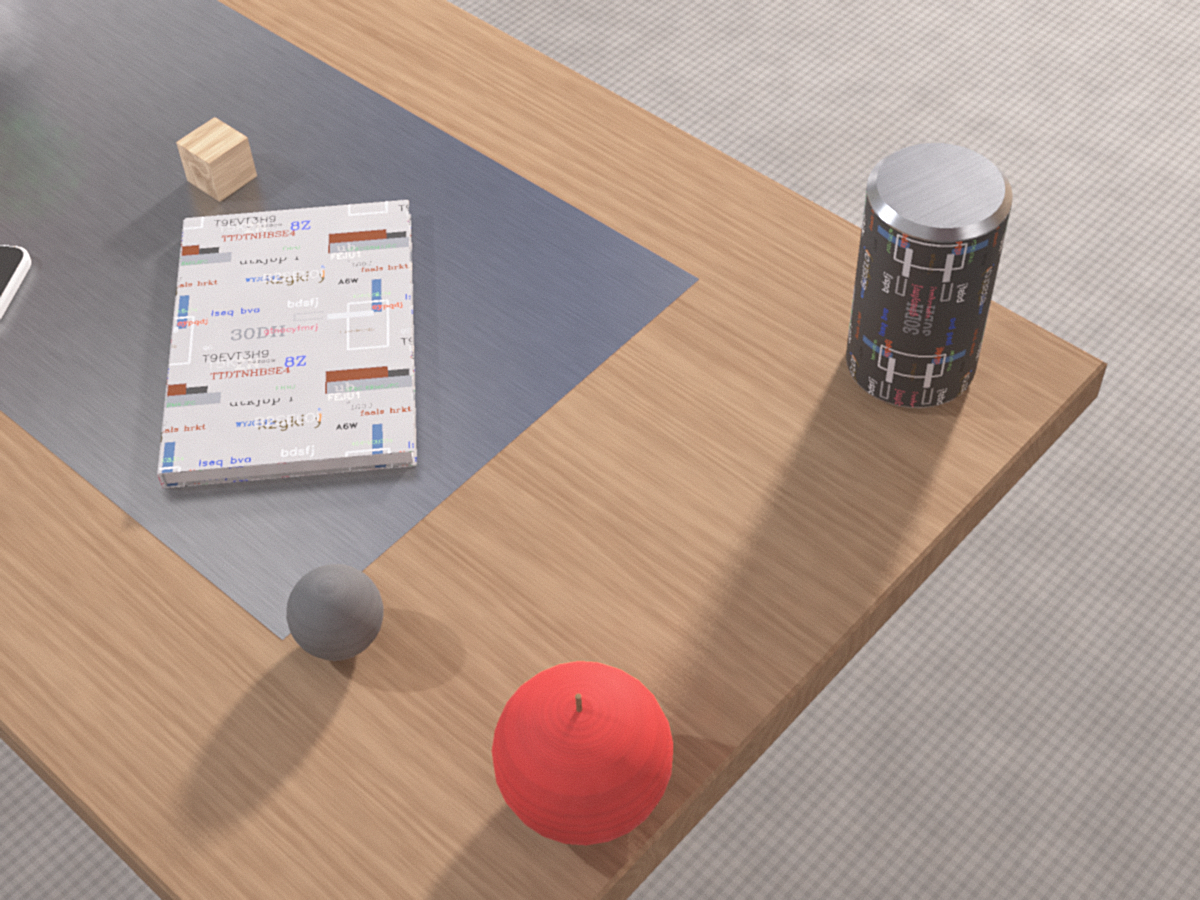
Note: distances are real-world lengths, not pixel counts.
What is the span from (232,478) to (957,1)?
1746mm

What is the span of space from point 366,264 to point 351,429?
11.6cm

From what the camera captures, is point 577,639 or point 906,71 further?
point 906,71

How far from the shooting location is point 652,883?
1481mm

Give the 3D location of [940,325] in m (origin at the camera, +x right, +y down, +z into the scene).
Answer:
(0.160, -0.059, 0.779)

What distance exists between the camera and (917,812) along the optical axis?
151.7 cm

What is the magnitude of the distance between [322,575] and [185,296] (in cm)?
22.9

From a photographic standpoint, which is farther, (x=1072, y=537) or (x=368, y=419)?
(x=1072, y=537)

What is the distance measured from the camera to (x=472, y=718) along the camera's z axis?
725mm

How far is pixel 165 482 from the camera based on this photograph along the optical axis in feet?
2.66

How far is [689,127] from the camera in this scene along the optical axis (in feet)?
7.02

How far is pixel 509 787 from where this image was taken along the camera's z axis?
654 millimetres

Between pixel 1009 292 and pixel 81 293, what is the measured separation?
50.68 inches

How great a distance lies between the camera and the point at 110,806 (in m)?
0.70

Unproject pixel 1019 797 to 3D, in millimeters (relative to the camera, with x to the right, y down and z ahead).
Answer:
(386, 320, 1524)

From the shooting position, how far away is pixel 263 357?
2.787ft

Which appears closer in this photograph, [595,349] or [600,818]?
[600,818]

